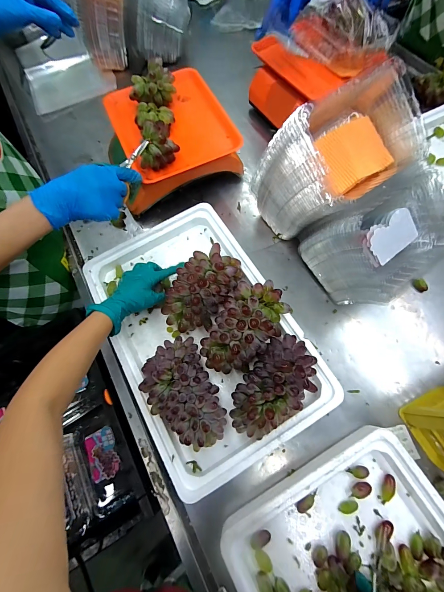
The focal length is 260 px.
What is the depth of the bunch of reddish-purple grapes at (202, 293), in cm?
48.9
